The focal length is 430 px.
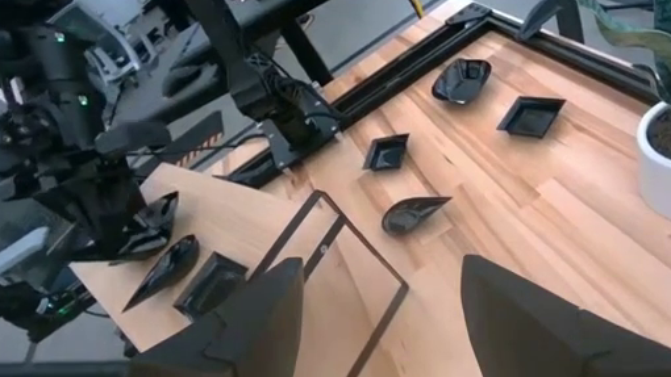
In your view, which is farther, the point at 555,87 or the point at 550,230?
the point at 555,87

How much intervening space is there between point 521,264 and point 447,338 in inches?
4.09

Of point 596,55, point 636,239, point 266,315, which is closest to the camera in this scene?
point 266,315

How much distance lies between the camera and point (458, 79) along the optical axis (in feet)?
2.08

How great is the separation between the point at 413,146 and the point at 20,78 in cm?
45.7

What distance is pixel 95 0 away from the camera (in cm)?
359.1

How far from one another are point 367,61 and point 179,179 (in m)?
0.45

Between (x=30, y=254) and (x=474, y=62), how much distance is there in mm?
1371

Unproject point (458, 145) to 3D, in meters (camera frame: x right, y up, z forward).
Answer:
(0.167, 0.058, 0.574)

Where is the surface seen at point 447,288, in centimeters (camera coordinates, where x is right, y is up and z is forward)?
(11.9, -10.5, 44.2)

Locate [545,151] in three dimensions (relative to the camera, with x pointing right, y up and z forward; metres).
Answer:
(0.246, 0.043, 0.492)

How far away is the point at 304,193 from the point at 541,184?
13.75 inches

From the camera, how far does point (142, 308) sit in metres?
0.42

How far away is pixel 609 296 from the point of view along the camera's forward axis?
0.36 metres

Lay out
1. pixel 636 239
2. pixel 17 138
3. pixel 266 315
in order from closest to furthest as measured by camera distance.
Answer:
1. pixel 266 315
2. pixel 17 138
3. pixel 636 239

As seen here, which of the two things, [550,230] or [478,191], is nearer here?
[550,230]

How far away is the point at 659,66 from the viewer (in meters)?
0.29

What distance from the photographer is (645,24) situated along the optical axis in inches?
67.11

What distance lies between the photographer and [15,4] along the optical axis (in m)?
0.36

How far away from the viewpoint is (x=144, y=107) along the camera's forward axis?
119.2 cm

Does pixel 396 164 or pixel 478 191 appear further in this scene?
pixel 396 164

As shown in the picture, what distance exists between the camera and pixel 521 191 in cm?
47.4

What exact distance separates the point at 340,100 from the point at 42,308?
0.67m
